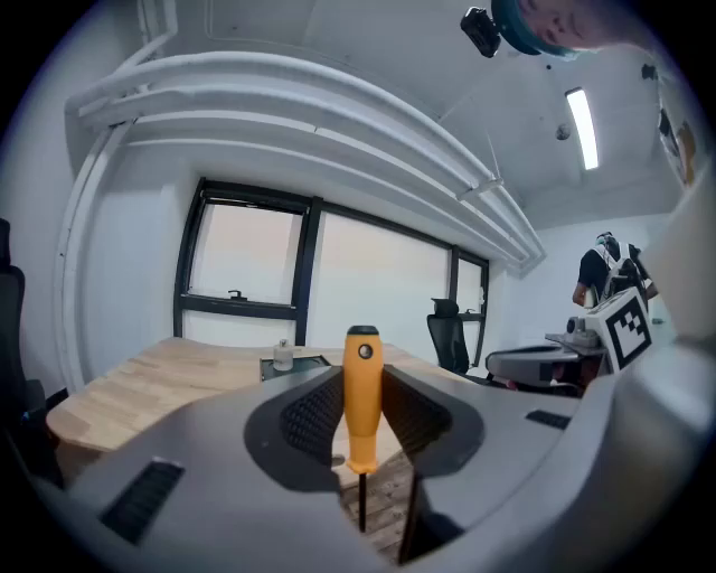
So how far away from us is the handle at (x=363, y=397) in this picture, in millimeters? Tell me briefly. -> The camera sees the handle at (x=363, y=397) at a depth of 103 mm.
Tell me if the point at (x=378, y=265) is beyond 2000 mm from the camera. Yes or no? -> No.
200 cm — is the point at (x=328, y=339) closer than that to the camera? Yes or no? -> Yes.
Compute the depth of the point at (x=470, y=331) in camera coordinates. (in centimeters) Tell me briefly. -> The point at (x=470, y=331) lies at roughly 202.3 cm from the camera.
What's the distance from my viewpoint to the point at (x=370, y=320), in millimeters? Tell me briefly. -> The estimated depth of the point at (x=370, y=320) from the camera is 1413 mm.
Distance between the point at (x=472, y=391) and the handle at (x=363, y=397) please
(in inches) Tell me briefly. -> Straight-line distance, the point at (x=472, y=391) to the handle at (x=363, y=397): 2.7 in.
